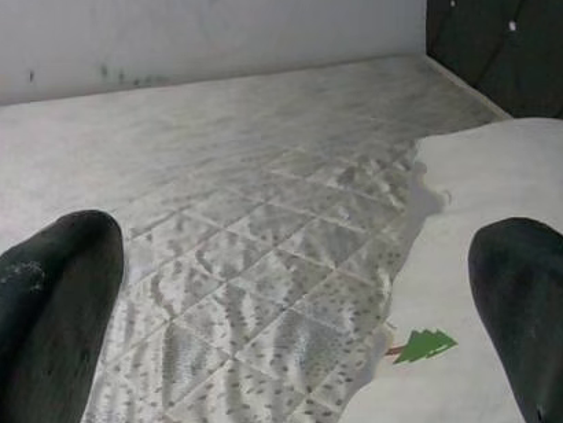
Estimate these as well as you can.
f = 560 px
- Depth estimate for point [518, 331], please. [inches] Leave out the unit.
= 3.5
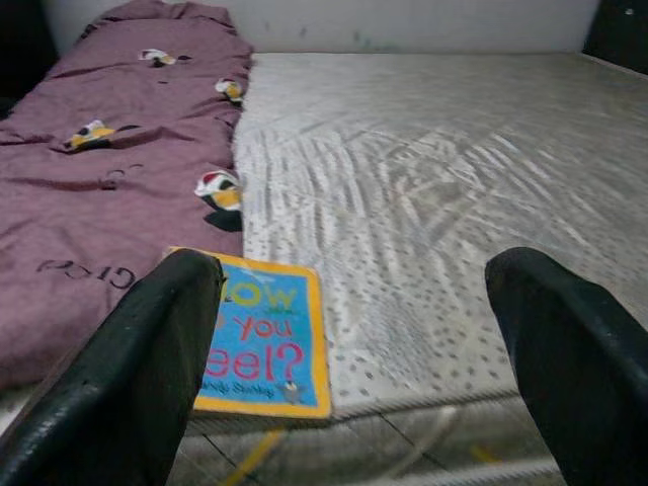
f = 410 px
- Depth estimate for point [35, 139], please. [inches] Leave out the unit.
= 27.9
